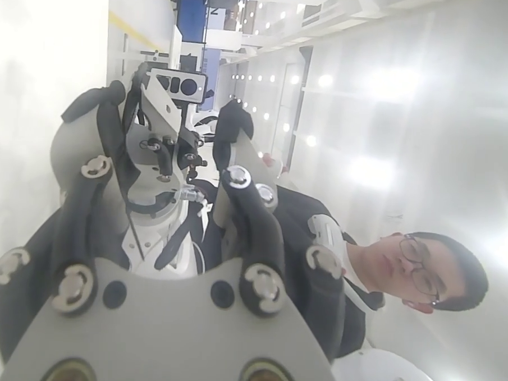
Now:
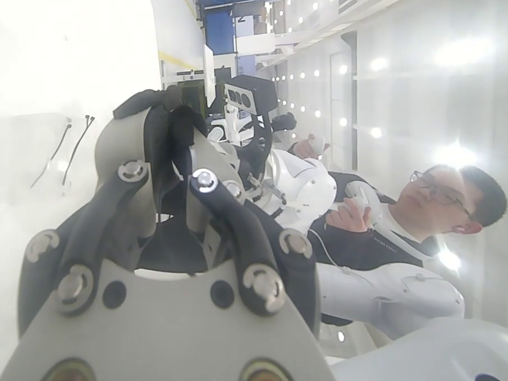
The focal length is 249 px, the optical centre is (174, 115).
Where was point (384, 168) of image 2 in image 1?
[311, 175]
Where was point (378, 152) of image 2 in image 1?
[309, 159]
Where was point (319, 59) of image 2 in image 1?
[277, 66]
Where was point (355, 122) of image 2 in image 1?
[295, 129]
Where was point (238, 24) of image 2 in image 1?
[210, 16]
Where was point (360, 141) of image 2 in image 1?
[296, 147]
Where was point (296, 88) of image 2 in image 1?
[252, 89]
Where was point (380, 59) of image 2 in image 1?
[327, 76]
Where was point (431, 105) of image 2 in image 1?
[359, 126]
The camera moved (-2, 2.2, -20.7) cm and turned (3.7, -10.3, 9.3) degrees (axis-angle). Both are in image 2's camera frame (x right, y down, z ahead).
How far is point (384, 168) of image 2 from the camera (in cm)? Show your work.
Match in image 1: (311, 175)
Lens distortion: small
Without the rotation = (311, 175) rotated by (-3.7, 10.3, -9.3) degrees = (390, 171)
Disparity in x = 390 - 384 = 6 px, too small to triangulate
Depth by eye: about 552.6 cm
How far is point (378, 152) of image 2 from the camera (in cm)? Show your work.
Match in image 1: (309, 159)
Lens distortion: small
Without the rotation = (309, 159) rotated by (-3.7, 10.3, -9.3) degrees = (384, 153)
Disparity in x = 384 - 378 = 6 px, too small to triangulate
Depth by eye: about 568.1 cm
